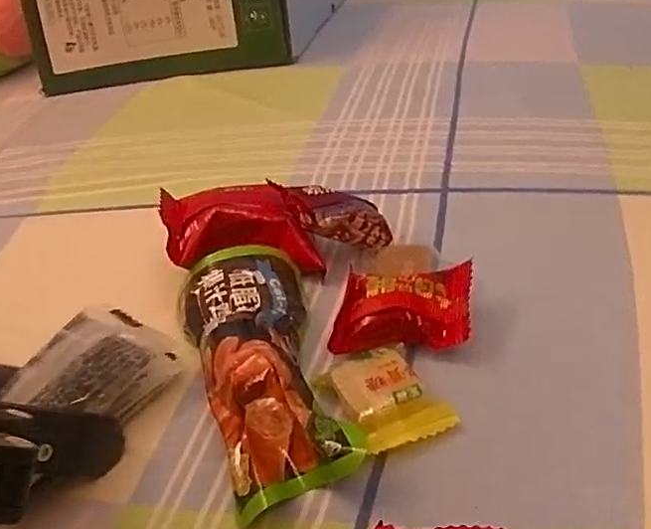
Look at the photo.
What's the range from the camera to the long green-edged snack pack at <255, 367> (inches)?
~8 inches
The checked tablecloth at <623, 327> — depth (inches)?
~9 inches
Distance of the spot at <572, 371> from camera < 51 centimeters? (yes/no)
Yes
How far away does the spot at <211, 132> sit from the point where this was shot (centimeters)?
~42 centimeters
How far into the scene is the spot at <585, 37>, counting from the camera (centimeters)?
~50 centimeters
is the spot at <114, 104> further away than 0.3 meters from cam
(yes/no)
Yes
